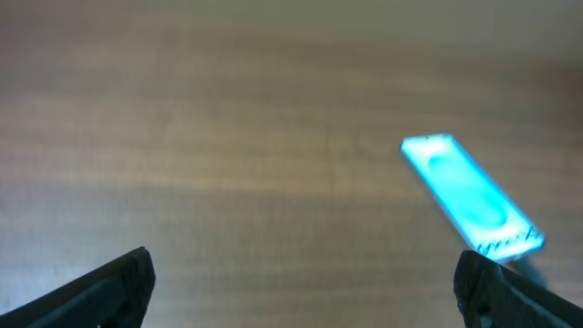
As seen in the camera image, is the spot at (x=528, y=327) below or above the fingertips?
below
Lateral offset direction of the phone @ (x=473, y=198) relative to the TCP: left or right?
right
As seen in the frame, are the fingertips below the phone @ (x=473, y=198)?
yes
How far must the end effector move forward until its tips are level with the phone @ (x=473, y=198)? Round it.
18 cm
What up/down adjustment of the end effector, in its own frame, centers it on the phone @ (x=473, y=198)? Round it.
down: 9 cm
